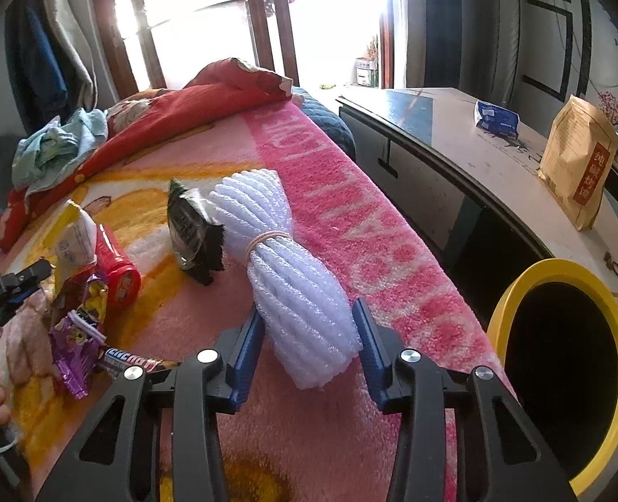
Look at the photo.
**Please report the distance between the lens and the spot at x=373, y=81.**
2.241 meters from the camera.

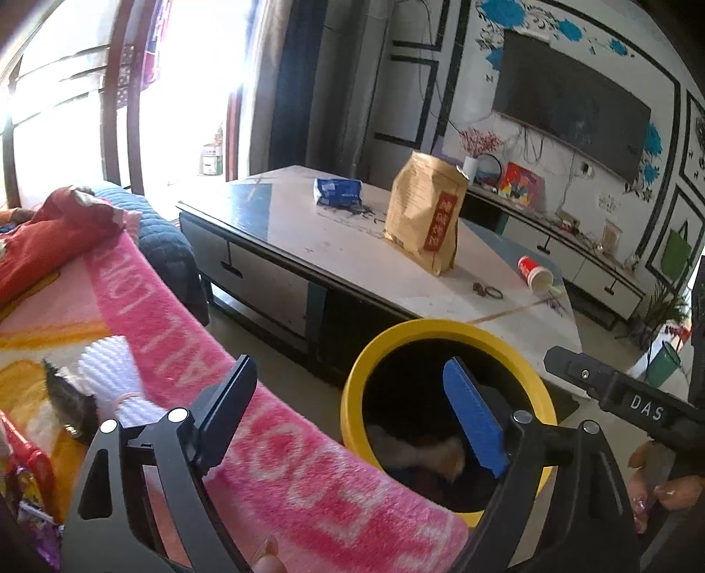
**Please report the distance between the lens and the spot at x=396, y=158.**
2.052 meters from the camera.

